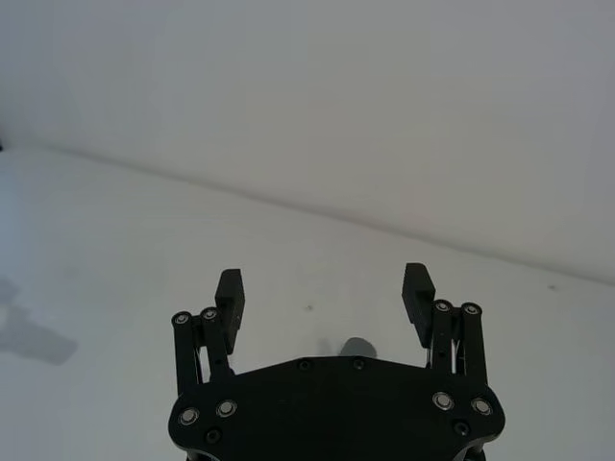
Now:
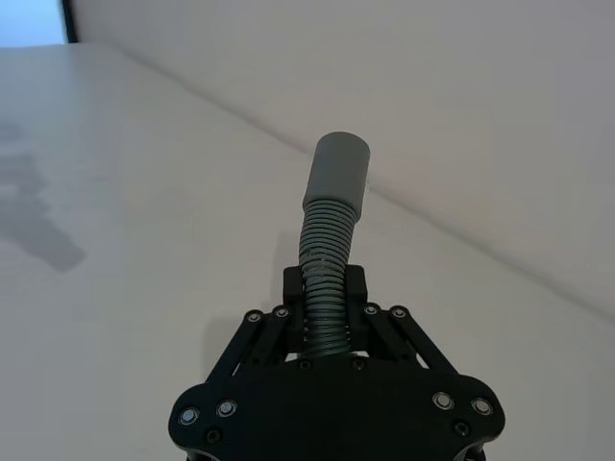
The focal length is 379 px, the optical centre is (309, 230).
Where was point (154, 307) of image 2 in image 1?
[157, 371]
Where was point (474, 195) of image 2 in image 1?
[400, 202]
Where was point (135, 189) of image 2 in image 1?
[106, 273]
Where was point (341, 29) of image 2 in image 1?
[255, 93]
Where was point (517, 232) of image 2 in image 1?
[442, 223]
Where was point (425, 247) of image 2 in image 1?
[373, 255]
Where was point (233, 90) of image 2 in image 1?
[170, 161]
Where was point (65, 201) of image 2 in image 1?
[43, 301]
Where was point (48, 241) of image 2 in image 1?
[39, 342]
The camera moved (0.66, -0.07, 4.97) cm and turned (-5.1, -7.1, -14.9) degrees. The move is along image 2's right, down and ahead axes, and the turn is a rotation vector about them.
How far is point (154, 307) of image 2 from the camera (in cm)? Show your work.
In image 1: (157, 371)
Lens distortion: small
Corrected for the turn = (157, 371) rotated by (5.1, 7.1, 14.9) degrees = (187, 294)
Shift in x = 187 − 154 = 33 px
Pixels from centre = 187 − 309 = -122 px
Depth = (focal length × move right − pixels from centre × move ahead) ÷ shift = (379 × 0.66 − (-122) × 4.97) ÷ 33 = (250.14 − (-606.34)) ÷ 33 = 856.48 ÷ 33 = 26.0 cm
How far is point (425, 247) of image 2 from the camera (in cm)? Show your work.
In image 1: (373, 255)
Lens distortion: small
Corrected for the turn = (373, 255) rotated by (5.1, 7.1, 14.9) degrees = (417, 244)
Shift in x = 417 − 425 = -8 px, too small to triangulate
Estimated depth ≈ 35.8 cm
